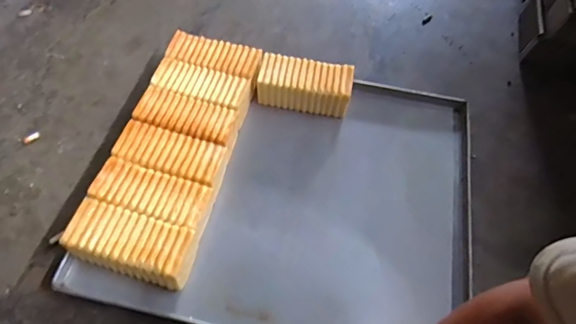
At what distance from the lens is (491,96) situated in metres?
0.950

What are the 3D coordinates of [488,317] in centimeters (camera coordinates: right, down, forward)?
(18.8, 14.7, 38.4)

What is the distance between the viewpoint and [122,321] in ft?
2.012

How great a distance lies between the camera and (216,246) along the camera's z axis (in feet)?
2.303

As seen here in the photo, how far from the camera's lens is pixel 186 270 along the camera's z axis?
2.055ft

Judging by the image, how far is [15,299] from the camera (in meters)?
0.621

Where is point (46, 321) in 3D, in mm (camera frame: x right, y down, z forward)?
(-378, 248, 609)

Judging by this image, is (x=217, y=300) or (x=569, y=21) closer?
(x=217, y=300)

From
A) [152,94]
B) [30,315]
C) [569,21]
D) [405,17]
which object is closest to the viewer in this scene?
[30,315]

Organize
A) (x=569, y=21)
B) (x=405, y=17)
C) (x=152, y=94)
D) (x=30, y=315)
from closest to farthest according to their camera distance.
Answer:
(x=30, y=315) < (x=152, y=94) < (x=569, y=21) < (x=405, y=17)

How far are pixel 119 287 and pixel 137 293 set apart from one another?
1.24 inches

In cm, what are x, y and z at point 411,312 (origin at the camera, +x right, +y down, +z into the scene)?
(20.4, 24.8, 66.8)

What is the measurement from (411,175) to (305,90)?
0.870ft

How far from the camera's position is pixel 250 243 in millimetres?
717

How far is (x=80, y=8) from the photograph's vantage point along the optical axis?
0.953 m

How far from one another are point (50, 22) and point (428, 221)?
3.144 feet

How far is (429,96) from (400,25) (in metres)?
0.269

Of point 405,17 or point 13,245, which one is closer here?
point 13,245

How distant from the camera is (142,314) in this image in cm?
61.1

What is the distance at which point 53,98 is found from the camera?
31.99 inches

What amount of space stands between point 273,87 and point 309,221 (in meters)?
0.278

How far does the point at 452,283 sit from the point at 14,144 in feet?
2.802
